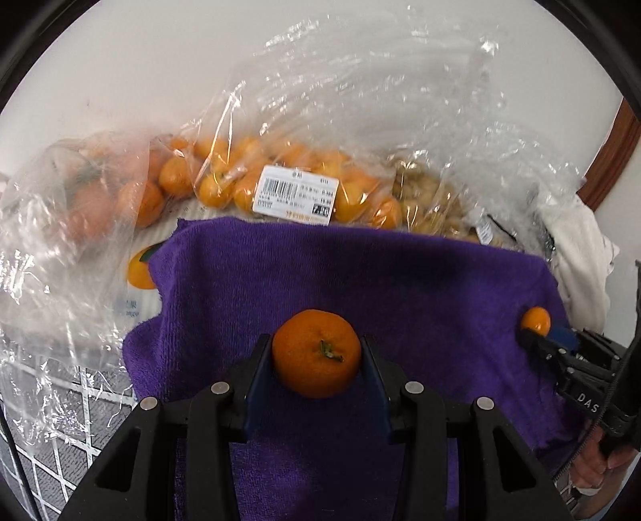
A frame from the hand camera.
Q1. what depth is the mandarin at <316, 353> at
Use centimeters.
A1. 9.6 centimeters

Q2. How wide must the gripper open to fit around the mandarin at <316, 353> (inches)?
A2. 1.5 inches

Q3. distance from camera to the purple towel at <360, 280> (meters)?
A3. 0.150 meters

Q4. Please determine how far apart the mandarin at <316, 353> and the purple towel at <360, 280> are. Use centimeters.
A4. 6.7 centimeters

